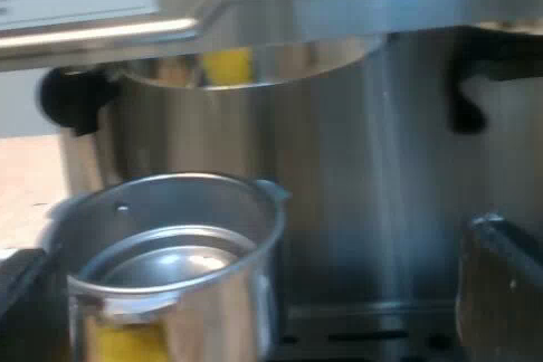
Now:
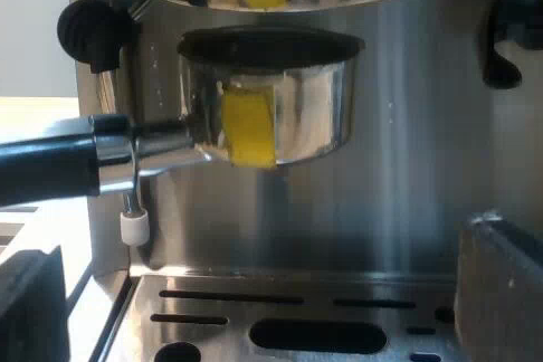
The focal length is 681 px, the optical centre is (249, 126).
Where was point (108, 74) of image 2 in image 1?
[90, 137]
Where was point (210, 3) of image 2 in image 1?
[177, 85]
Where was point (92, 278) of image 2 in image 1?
hidden
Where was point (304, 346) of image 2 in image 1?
out of view
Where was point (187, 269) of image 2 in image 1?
hidden
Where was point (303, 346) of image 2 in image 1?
out of view
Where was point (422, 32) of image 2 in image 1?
[392, 70]
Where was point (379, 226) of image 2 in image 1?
[368, 257]
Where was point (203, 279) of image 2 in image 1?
hidden
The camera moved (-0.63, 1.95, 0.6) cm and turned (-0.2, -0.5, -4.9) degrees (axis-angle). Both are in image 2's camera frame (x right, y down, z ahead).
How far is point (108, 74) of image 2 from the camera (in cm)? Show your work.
In image 1: (90, 137)
Lens distortion: small
Corrected for the turn = (90, 137) rotated by (0.2, 0.5, 4.9) degrees = (96, 121)
Disparity in y = 121 - 74 = 47 px
Pixels from centre = 121 - 126 = -5 px
Depth = (focal length × move down - pixels from centre × move ahead) / disparity = (681 × 1.95 - (-5) × 0.6) / 47 = (1327.95 - (-3)) / 47 = 1330.95 / 47 = 28.3 cm
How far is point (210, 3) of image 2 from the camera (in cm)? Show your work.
In image 1: (177, 85)
Lens distortion: small
Corrected for the turn = (177, 85) rotated by (0.2, 0.5, 4.9) degrees = (187, 77)
Disparity in y = 77 - 3 = 74 px
Pixels from centre = 77 - 126 = -49 px
Depth = (focal length × move down - pixels from centre × move ahead) / disparity = (681 × 1.95 - (-49) × 0.6) / 74 = (1327.95 - (-29.4)) / 74 = 1357.35 / 74 = 18.3 cm
